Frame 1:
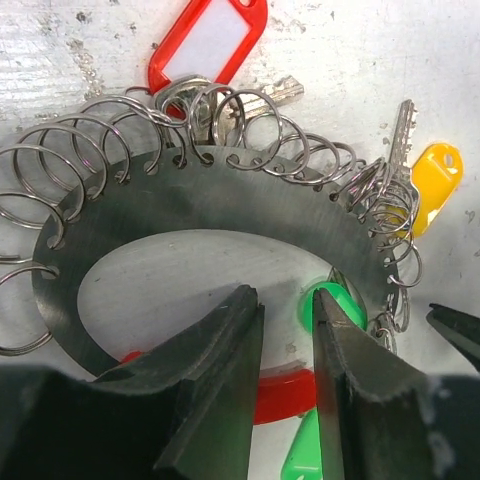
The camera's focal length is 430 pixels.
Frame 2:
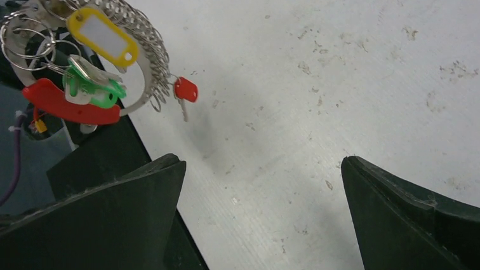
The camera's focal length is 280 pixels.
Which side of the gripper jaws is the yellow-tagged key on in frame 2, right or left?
Left
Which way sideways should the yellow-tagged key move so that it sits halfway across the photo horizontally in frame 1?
Left
